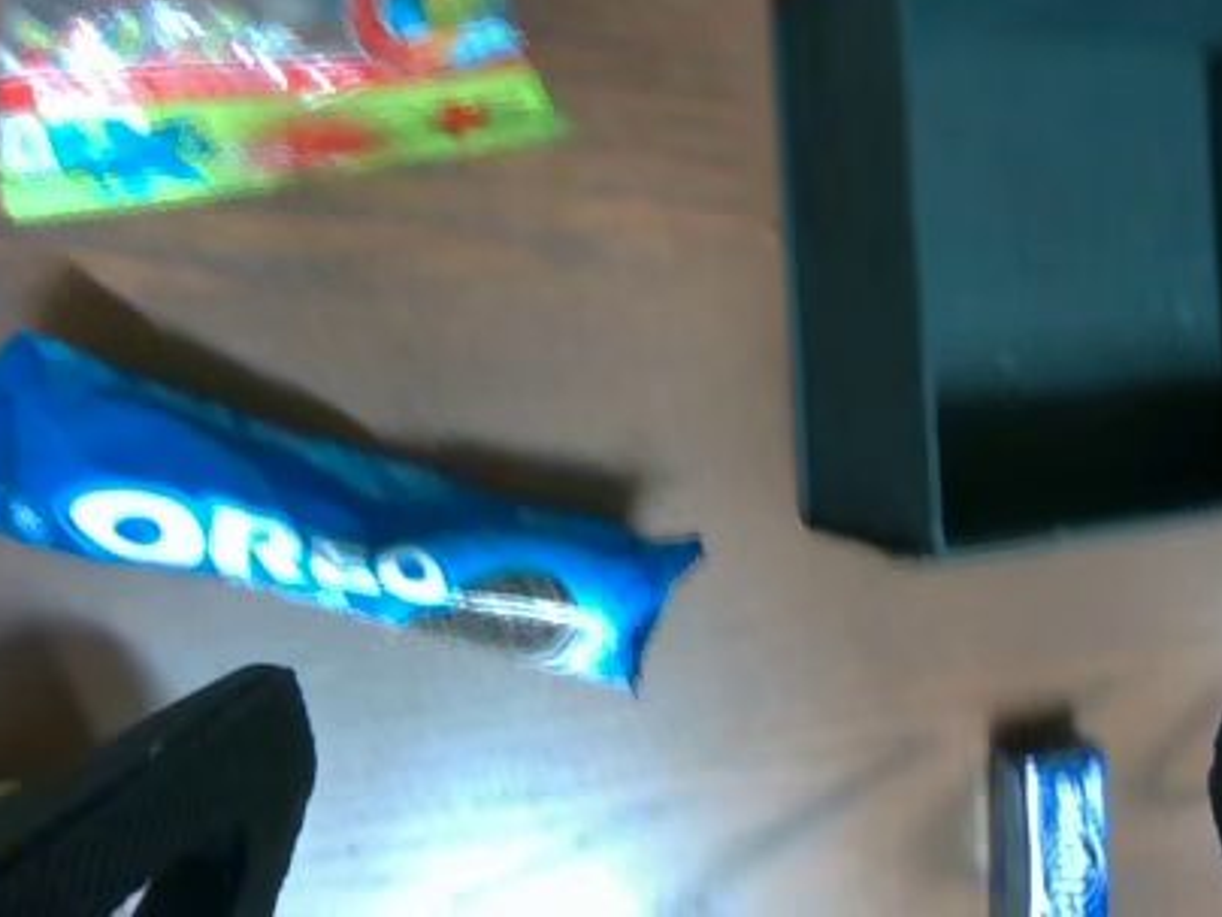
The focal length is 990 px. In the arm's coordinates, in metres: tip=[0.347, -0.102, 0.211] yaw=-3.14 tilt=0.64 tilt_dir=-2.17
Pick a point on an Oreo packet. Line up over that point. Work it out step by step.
Oreo packet: at (119, 473)
Where the gripper would land: (484, 531)
Gap right in the image ≈ -0.084 m
Gap up in the image ≈ 0.015 m
Image right, in the arm's axes = (cos(yaw), sin(yaw)) = (cos(-3.14), sin(-3.14)) = (-1.000, -0.002)
Image up, in the arm's axes = (-sin(yaw), cos(yaw)) = (0.002, -1.000)
Move = gap right × image right + gap up × image up = -0.084 × (-1.000, -0.002) + 0.015 × (0.002, -1.000) = (0.084, -0.015) m
Goal = tip + move = (0.347, -0.102) + (0.084, -0.015) = (0.431, -0.117) m
Distance to move = √(0.084² + (-0.015)²) = 0.085 m
Lined up before the move (within 0.02 m)? 0.085 ≥ 0.02, so no
